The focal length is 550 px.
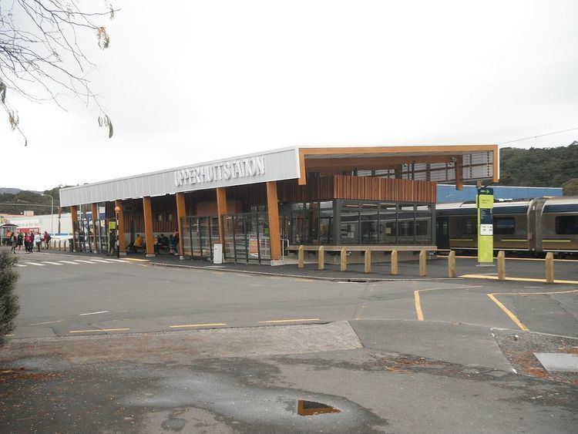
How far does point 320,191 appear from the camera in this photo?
27.6 metres

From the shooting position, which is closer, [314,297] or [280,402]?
[280,402]

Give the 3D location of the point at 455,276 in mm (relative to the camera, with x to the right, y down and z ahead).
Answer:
(6296, 2239, 20594)

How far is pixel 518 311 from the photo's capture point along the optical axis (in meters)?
12.4

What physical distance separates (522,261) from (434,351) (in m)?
21.2

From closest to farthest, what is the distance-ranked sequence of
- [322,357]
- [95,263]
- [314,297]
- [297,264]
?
[322,357]
[314,297]
[297,264]
[95,263]

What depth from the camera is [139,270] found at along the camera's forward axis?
1064 inches

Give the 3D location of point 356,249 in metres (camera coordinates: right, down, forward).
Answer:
(3.46, 1.66, 28.02)

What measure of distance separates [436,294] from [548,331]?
5308 millimetres

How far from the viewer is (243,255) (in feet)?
95.3

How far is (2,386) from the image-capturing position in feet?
22.0

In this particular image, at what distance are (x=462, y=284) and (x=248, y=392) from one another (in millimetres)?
13569

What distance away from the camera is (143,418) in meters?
5.47

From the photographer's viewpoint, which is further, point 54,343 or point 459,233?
point 459,233

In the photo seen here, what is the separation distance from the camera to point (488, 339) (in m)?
9.46

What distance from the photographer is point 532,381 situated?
6930 millimetres

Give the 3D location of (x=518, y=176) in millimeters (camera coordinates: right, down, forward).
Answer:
(30429, -5421, 72438)

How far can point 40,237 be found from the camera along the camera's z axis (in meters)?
51.8

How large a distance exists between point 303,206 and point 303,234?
1.46 meters

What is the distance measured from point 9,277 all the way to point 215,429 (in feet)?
12.2

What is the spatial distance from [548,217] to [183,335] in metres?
24.9

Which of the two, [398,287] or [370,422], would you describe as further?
[398,287]

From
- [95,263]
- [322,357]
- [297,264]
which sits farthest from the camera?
[95,263]
